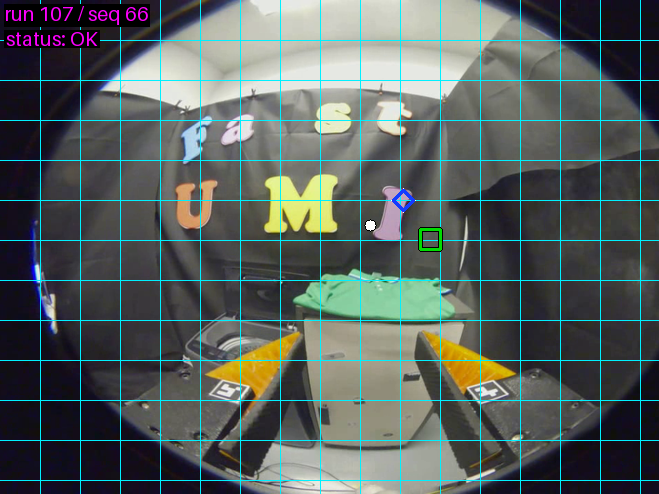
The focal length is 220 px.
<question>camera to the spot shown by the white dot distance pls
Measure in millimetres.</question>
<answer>Roughly 1018 mm.</answer>
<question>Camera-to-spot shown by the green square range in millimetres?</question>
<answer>Roughly 978 mm.</answer>
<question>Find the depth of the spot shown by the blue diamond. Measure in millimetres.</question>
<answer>Roughly 986 mm.</answer>
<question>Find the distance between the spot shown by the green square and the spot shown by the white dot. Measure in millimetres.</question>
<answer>Roughly 299 mm.</answer>
